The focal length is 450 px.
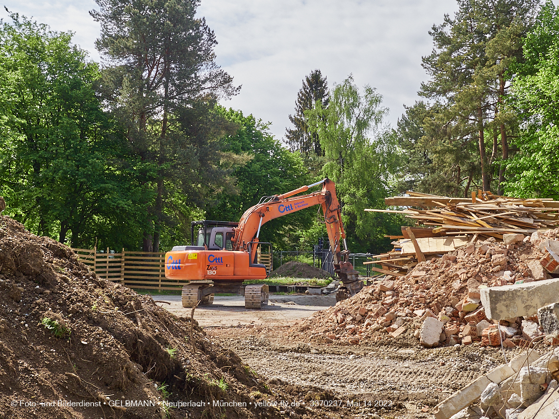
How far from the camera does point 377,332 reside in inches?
305

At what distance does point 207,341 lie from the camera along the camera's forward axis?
4.48 meters

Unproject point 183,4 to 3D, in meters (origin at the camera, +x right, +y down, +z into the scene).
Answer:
(-4.70, -10.07, 21.91)

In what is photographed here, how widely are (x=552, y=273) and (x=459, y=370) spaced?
8.55 ft

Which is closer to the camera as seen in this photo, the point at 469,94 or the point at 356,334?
the point at 356,334

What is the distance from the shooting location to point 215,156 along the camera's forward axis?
22.6 metres

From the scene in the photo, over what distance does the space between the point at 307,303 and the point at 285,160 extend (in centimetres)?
1983

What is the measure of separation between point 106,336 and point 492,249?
7068 mm

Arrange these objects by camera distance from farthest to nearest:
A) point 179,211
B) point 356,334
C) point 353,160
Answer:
point 353,160 > point 179,211 > point 356,334

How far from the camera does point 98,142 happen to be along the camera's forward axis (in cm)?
2258

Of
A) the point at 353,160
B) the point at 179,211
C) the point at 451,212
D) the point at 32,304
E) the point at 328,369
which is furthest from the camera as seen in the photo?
the point at 353,160

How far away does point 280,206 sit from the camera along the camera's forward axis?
47.3 ft

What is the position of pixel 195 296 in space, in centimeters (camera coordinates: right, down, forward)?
(-258, 268, 1370)

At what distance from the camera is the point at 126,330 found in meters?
3.32

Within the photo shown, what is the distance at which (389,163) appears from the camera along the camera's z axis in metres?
33.1

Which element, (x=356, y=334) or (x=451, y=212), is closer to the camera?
(x=356, y=334)

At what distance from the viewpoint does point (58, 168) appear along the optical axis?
20.2 meters

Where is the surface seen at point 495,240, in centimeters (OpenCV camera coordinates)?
(413, 59, 856)

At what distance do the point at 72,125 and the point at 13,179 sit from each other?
380 centimetres

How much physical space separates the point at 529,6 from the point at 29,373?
28350 millimetres

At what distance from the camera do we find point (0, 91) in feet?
62.6

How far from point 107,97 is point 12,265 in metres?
21.0

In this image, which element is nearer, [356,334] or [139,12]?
[356,334]
